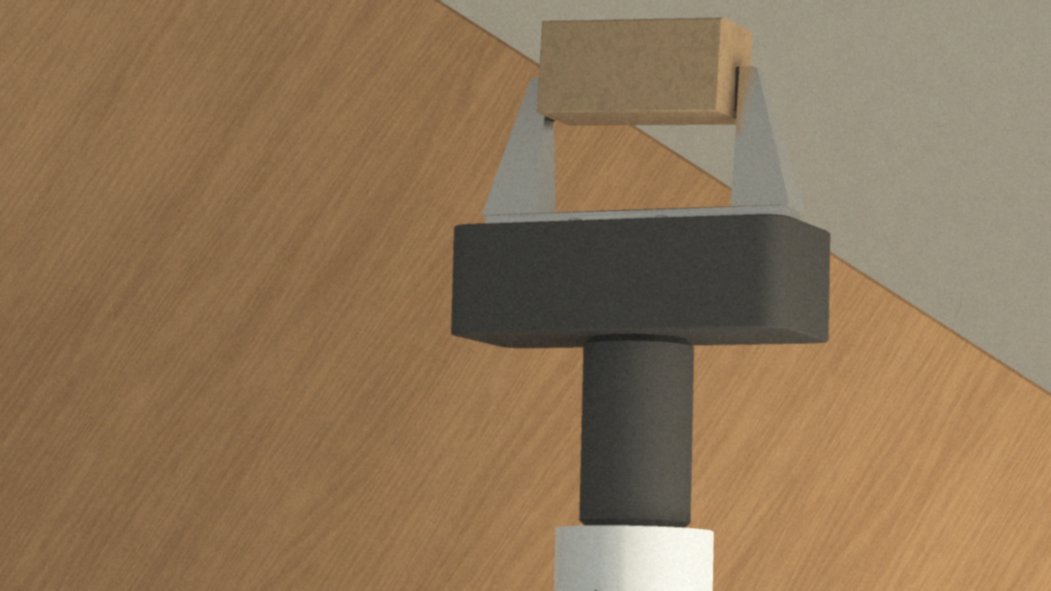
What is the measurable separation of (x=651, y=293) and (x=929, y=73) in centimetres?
124.0

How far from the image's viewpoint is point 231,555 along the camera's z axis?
1.476m

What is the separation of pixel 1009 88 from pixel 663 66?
48.19 inches

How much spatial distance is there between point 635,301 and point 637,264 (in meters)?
0.013

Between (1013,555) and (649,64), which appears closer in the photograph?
(649,64)

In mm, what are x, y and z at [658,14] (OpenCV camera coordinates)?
(93, -197, 2461)

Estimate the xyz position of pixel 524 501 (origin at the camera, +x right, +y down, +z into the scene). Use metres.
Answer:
(-0.001, 0.088, 1.491)

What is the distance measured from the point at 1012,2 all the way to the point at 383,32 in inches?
41.29

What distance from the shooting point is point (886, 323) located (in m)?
1.519

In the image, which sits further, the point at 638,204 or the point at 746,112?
the point at 638,204

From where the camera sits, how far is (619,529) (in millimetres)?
1260

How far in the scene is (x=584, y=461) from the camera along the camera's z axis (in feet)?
4.211

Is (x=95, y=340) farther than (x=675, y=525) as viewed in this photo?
Yes

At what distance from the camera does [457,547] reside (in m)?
1.485

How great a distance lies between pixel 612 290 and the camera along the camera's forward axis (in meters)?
1.270

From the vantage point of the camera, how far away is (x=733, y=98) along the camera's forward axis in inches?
50.79

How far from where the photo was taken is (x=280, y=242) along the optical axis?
1.502 m
